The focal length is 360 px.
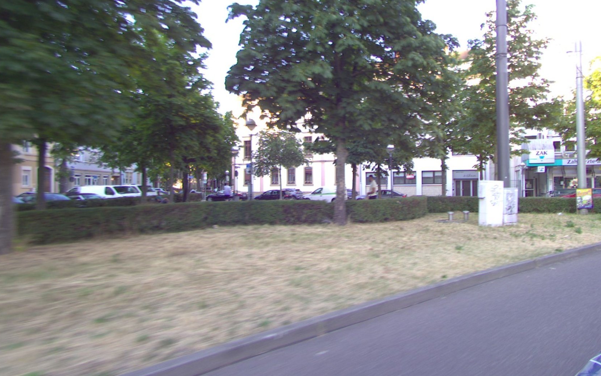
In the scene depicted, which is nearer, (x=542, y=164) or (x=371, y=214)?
(x=371, y=214)

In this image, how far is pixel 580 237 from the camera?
28.7ft

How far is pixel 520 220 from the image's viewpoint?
1202cm

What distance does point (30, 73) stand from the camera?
18.9 ft

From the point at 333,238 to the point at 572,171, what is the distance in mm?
35591

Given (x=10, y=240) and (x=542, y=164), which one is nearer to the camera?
(x=10, y=240)

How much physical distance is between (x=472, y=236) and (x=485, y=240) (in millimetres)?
318

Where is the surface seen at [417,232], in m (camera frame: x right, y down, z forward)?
(2.97, 1.08, 8.96)

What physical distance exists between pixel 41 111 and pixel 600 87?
92.8ft

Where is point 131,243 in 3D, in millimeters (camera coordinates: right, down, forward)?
(-3522, 1110, 7625)

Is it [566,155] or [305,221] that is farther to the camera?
[566,155]

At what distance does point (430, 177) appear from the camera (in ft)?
127

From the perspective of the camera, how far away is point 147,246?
742 centimetres

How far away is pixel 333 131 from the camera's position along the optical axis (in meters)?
11.0

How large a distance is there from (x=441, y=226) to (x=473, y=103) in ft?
19.8

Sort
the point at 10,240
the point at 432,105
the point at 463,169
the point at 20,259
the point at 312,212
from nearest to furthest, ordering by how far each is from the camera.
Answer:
the point at 20,259 < the point at 10,240 < the point at 432,105 < the point at 312,212 < the point at 463,169

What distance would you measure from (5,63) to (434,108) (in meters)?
9.87

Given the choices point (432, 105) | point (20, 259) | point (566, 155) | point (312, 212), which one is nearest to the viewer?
point (20, 259)

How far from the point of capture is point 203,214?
11.4 meters

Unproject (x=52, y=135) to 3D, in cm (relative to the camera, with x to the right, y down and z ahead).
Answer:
(-491, -101, 730)

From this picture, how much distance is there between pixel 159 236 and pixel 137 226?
1.27m

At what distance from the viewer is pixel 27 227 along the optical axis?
7.86m

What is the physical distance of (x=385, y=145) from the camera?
2151cm
